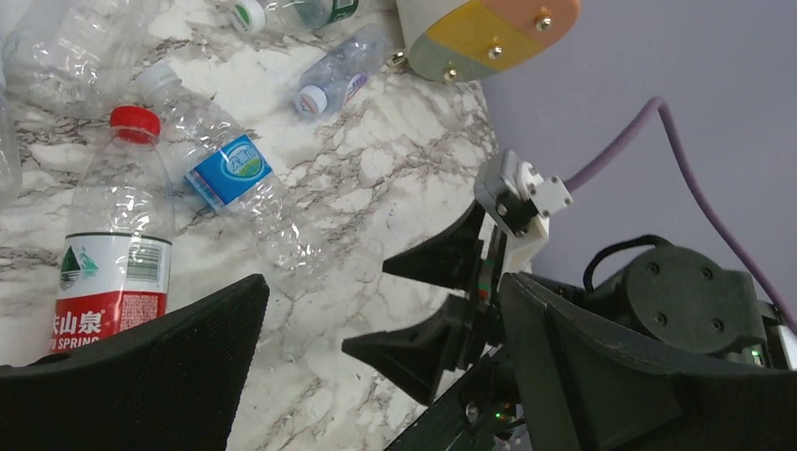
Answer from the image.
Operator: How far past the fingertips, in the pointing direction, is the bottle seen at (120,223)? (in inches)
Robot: ~3.7in
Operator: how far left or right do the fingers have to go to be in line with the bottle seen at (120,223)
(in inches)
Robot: left by 7.0in
